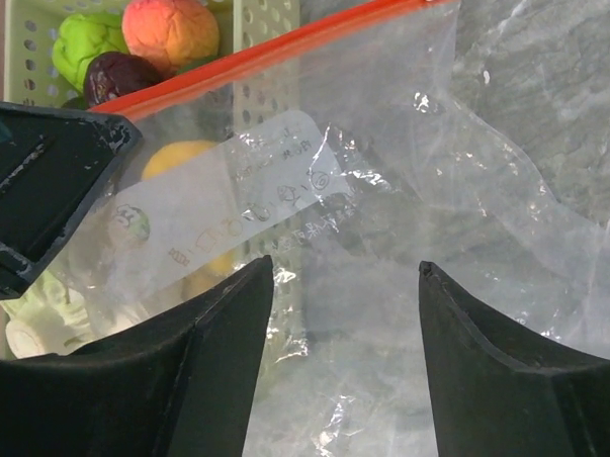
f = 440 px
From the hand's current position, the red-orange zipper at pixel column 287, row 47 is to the left.
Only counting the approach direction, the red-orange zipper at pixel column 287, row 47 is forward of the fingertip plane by 0.13 metres.
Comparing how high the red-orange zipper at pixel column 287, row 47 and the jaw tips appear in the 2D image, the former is higher.
